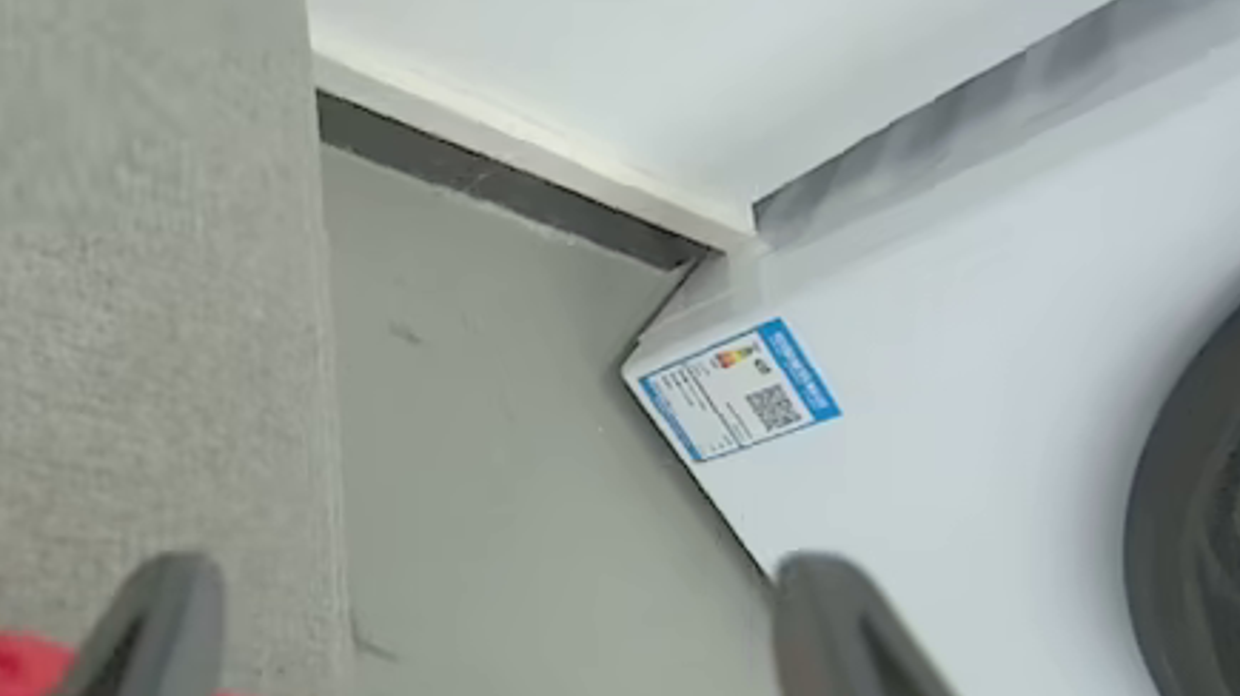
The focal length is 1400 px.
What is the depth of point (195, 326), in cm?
25.6
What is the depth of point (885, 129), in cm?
83.3
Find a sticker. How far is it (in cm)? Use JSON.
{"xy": [739, 395], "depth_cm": 81.1}
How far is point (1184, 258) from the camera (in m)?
0.647
